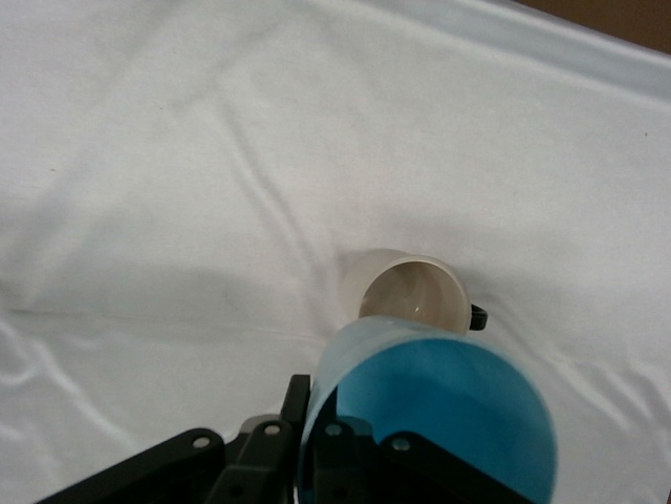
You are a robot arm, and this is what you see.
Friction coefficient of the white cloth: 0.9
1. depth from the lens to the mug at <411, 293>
15.0 in.
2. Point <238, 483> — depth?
3.4 in.
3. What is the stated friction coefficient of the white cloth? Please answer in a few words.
It is 0.9.
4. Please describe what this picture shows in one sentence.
A black robotic gripper grasps the rim of a cup with a blue interior, while a smaller white mug with a dark handle rests behind it on a wrinkled white cloth.
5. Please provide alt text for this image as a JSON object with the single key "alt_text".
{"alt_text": "A black gripper holding the rim of a blue cup in front of a white mug on a white cloth."}
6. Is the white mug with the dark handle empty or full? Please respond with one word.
Empty
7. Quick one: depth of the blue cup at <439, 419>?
7.4 in.
